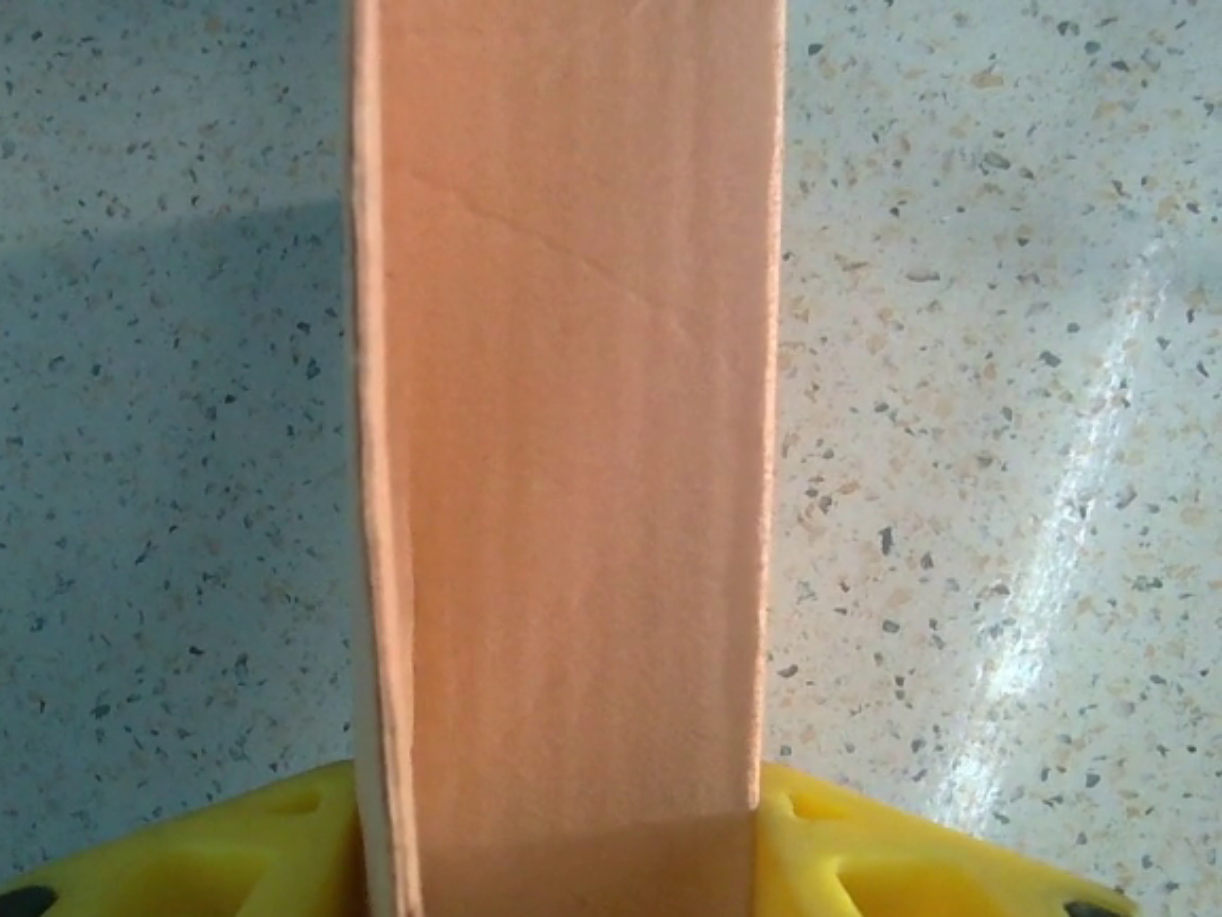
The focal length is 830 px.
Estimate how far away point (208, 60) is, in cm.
19.0
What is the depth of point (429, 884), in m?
0.07
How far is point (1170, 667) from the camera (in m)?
0.16
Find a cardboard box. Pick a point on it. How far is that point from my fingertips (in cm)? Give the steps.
Where the fingertips would meet: at (554, 811), depth ≈ 9.3 cm
Cardboard box: at (565, 175), depth ≈ 7.0 cm
Ahead = object depth - fingertip depth = 7.0 - 9.3 = -2.3 cm
Right of the fingertips ≈ 0.1 cm
Down from the fingertips ≈ -6.2 cm
Distance = √(ahead² + right² + down²) = √((-2.3)² + 0.1² + (-6.2)²) = 6.6 cm
